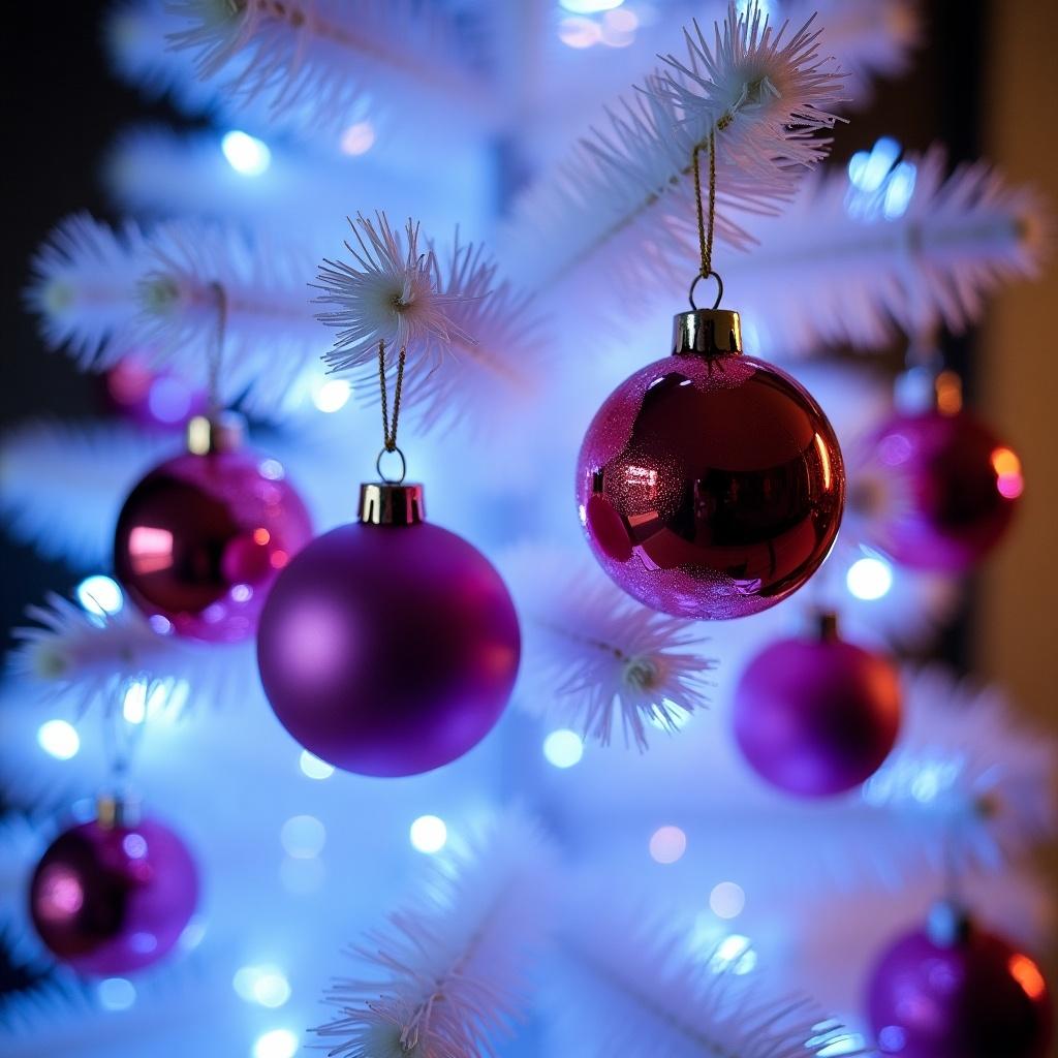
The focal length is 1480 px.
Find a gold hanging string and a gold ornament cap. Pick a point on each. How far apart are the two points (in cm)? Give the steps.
Gold hanging string: at (708, 211), depth ≈ 36.4 cm
Gold ornament cap: at (707, 334), depth ≈ 34.0 cm
Offset across the image ≈ 3.3 cm
Depth offset = 36.4 - 34.0 = 2.4 cm
Straight-line distance = √(offset across the image² + depth offset²) = √(3.3² + 2.4²) = 4.1 cm
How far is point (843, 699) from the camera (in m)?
0.432
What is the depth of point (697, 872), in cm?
54.1
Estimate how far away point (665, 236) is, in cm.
37.3
